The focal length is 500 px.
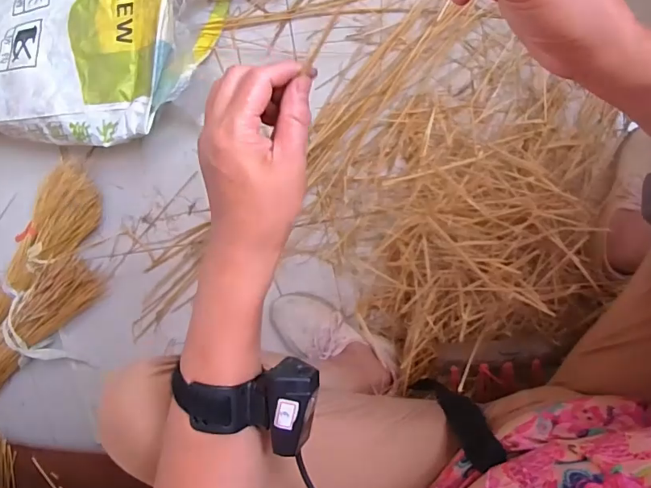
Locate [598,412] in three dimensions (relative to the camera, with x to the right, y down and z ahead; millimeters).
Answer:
(223, 151, 357)

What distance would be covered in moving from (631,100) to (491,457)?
11.36 inches

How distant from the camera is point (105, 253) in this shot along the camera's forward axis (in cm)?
85.0

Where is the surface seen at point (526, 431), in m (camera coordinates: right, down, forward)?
(0.162, 0.164, 0.373)

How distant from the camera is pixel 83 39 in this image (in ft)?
2.348

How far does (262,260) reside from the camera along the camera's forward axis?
11.93 inches

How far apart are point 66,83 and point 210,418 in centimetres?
66.7

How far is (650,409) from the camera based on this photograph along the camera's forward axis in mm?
347

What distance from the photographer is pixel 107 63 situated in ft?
2.365

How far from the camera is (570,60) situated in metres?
0.204

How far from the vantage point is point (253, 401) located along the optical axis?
32.9 centimetres

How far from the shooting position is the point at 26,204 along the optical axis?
98.1 centimetres

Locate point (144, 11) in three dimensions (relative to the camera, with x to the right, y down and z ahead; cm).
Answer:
(-29.7, -35.4, 68.6)

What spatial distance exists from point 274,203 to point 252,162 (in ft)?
0.091

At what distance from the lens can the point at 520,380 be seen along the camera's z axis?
54.0 centimetres

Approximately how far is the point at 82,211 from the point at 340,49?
525 millimetres
